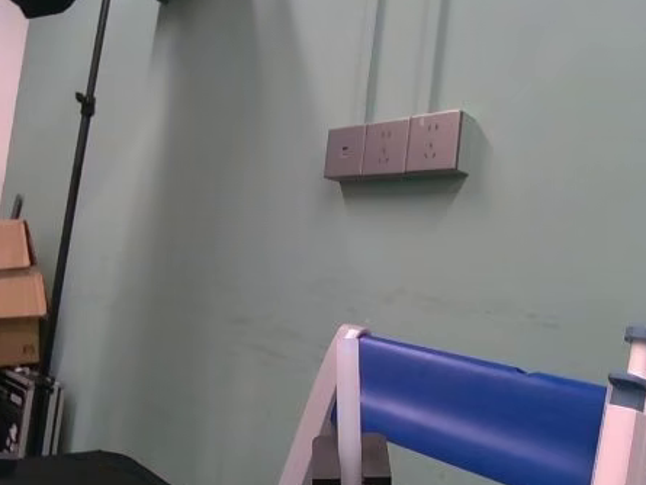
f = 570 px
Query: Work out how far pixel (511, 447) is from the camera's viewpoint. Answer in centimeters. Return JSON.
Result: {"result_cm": 33.4}
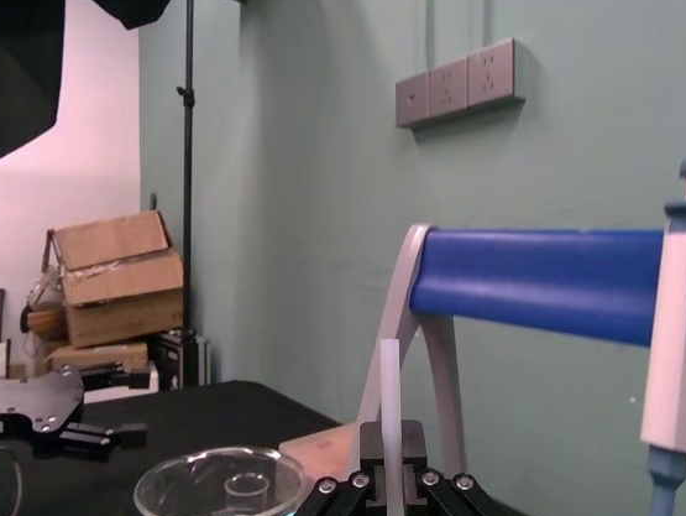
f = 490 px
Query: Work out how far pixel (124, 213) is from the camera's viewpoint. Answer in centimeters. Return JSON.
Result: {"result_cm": 258.5}
